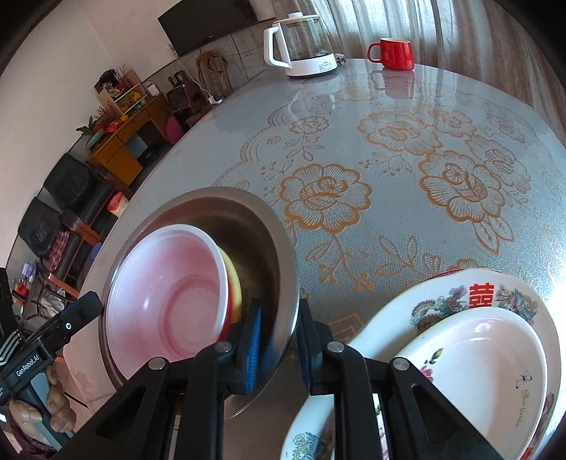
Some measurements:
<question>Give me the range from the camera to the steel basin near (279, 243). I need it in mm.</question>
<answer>Estimated at 120 millimetres.</answer>
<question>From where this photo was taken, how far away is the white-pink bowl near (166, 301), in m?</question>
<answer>0.162 metres or so.</answer>
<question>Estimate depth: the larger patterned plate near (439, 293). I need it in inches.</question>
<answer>Approximately 3.6 inches.</answer>
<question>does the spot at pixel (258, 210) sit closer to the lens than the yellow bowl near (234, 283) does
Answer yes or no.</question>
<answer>no</answer>
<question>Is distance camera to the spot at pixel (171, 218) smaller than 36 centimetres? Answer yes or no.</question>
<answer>yes</answer>
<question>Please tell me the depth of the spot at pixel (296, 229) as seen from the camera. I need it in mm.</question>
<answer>About 188 millimetres.</answer>
